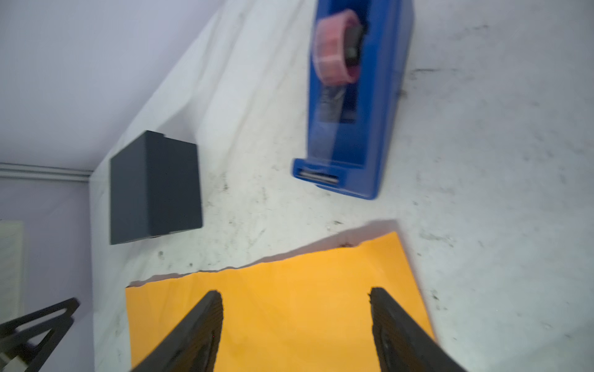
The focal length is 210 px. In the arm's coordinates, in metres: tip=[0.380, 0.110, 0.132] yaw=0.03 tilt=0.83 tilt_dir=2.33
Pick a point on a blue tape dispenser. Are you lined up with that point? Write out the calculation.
Blue tape dispenser: at (363, 30)
Where the gripper would land if it went straight down: (362, 256)
Offset right in the image ≈ 0.024 m
Offset up in the image ≈ 0.143 m
Image right, in the arm's axes = (cos(yaw), sin(yaw)) = (cos(0.03), sin(0.03)) = (1.000, 0.030)
Image up, in the arm's axes = (-sin(yaw), cos(yaw)) = (-0.030, 1.000)
Move = offset right × image right + offset up × image up = 0.024 × (1.000, 0.030) + 0.143 × (-0.030, 1.000) = (0.020, 0.144) m
Goal = tip + move = (0.380, 0.110) + (0.020, 0.144) = (0.400, 0.254) m
Length of the move = √(0.020² + 0.144²) = 0.145 m
Lined up (within 0.02 m)? 0.145 ≥ 0.02, so no
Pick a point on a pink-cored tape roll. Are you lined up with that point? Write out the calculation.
Pink-cored tape roll: at (333, 71)
Where the gripper would land if it went straight down: (362, 256)
Offset right in the image ≈ 0.004 m
Offset up in the image ≈ 0.122 m
Image right, in the arm's axes = (cos(yaw), sin(yaw)) = (cos(0.03), sin(0.03)) = (1.000, 0.030)
Image up, in the arm's axes = (-sin(yaw), cos(yaw)) = (-0.030, 1.000)
Move = offset right × image right + offset up × image up = 0.004 × (1.000, 0.030) + 0.122 × (-0.030, 1.000) = (0.000, 0.122) m
Goal = tip + move = (0.380, 0.110) + (0.000, 0.122) = (0.380, 0.232) m
Length of the move = √(0.000² + 0.122²) = 0.122 m
Lined up (within 0.02 m)? 0.122 ≥ 0.02, so no
